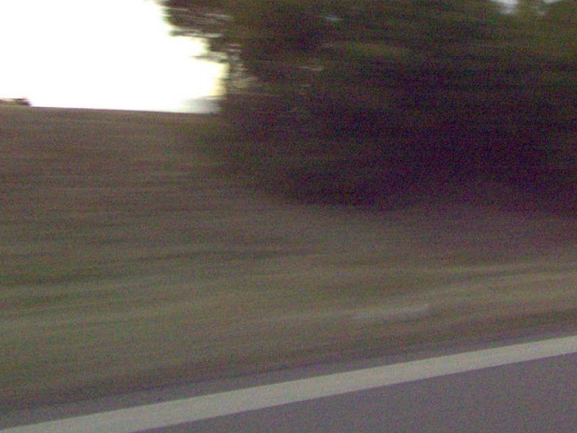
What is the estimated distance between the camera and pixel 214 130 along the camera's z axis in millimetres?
10750

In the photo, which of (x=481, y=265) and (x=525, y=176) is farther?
(x=525, y=176)

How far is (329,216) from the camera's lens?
979 centimetres

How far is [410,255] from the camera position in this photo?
29.4ft

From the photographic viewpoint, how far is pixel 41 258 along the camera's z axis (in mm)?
7305

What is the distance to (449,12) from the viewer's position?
34.2 feet

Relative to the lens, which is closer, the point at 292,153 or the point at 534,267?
the point at 534,267

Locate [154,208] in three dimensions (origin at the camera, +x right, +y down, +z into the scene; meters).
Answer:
(-1.75, -0.12, 8.99)

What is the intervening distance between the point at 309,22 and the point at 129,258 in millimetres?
4730

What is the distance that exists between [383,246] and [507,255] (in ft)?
5.66

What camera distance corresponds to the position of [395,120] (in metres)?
9.88

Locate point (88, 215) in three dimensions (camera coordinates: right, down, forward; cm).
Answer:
(-244, -2, 848)

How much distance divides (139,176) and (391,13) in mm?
4540

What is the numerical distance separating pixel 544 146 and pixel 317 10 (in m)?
4.39

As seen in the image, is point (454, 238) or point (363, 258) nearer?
point (363, 258)

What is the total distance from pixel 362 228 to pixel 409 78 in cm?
234

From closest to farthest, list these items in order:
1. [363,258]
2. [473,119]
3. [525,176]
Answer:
[363,258]
[473,119]
[525,176]

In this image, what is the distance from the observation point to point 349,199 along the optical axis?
10243 millimetres

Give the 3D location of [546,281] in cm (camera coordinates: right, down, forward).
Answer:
(274, 66, 703)

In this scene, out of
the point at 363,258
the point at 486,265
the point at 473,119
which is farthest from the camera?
the point at 473,119

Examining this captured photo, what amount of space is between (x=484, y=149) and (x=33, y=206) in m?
7.97

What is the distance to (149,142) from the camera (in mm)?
10706

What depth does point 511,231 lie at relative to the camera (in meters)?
10.2
